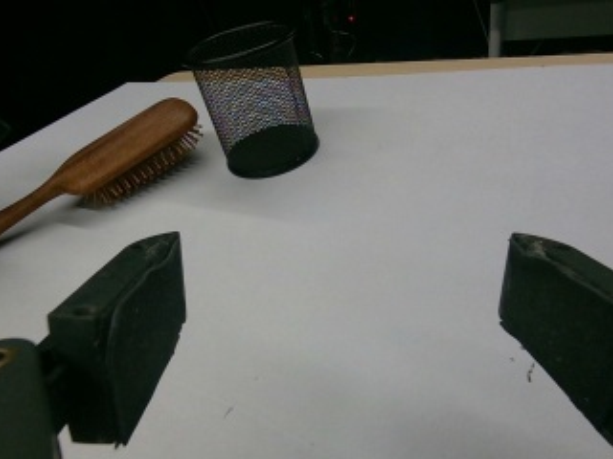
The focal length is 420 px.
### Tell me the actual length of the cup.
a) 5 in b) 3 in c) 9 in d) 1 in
a

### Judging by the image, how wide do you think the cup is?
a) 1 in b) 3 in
b

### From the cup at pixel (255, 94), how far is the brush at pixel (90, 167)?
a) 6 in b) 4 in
a

